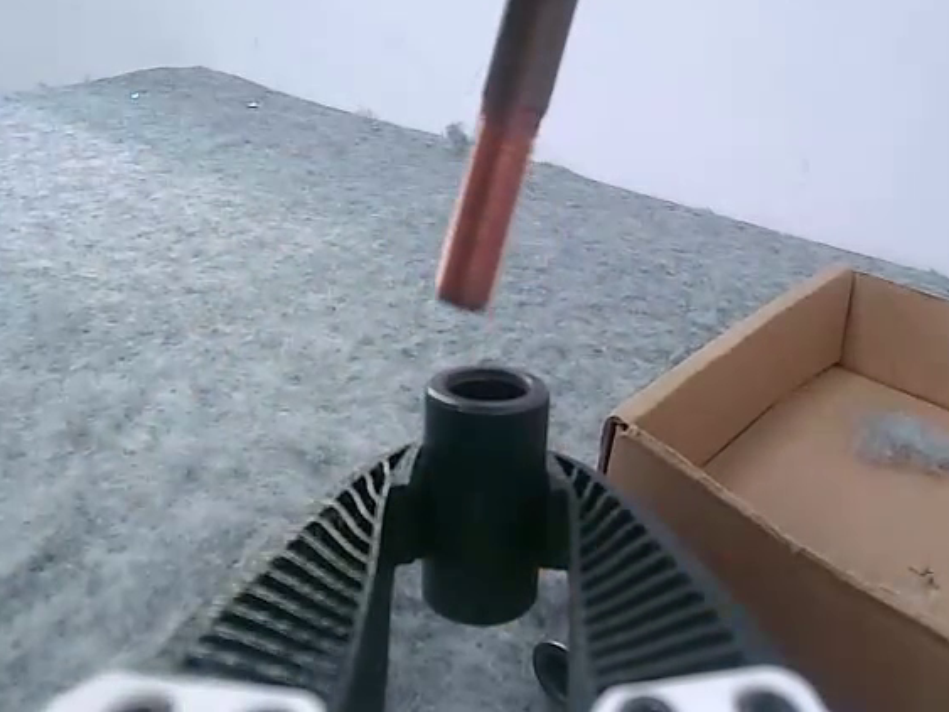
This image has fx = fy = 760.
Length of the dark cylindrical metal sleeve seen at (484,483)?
38mm
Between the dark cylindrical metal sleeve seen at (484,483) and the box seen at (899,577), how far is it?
146mm
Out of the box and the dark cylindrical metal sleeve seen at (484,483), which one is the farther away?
the box
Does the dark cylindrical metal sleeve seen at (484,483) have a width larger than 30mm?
no
